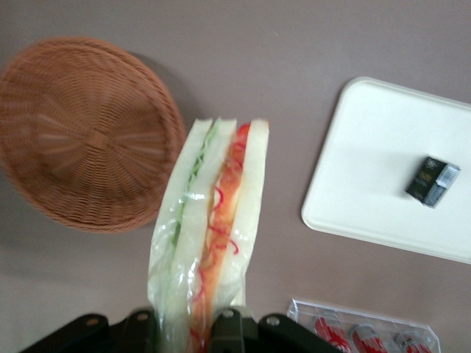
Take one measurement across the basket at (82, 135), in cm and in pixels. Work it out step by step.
Physical size ≈ 29.1 cm
Opposite edges: (92, 39), (92, 231)
Size in the image = 231 − 39 = 192 px
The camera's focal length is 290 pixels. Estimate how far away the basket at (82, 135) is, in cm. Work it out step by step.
Depth = focal length × physical size / size in the image = 290 × 29.1 / 192 = 44.0 cm
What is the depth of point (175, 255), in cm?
11.7
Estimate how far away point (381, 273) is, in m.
0.557
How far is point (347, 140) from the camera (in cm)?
47.1
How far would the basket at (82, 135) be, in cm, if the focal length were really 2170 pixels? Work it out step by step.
Depth = focal length × physical size / size in the image = 2170 × 29.1 / 192 = 328.9 cm
